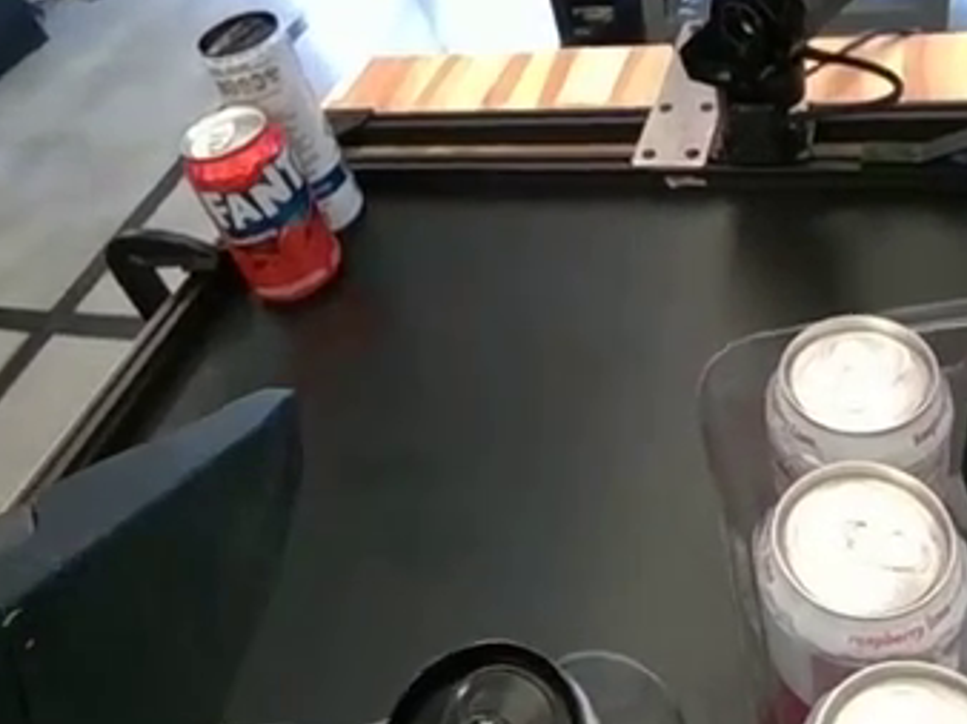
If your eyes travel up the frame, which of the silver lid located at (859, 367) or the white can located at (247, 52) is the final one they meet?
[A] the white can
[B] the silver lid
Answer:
[A]
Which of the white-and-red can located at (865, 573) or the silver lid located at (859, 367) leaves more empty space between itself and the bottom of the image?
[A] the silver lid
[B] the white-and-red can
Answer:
[A]
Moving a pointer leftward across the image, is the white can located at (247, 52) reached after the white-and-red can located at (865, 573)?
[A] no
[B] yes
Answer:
[B]
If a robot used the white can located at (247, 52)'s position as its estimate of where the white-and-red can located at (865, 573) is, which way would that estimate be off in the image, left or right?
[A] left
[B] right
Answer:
[A]
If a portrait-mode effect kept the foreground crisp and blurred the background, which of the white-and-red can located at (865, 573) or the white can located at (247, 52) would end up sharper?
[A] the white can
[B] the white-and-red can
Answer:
[B]
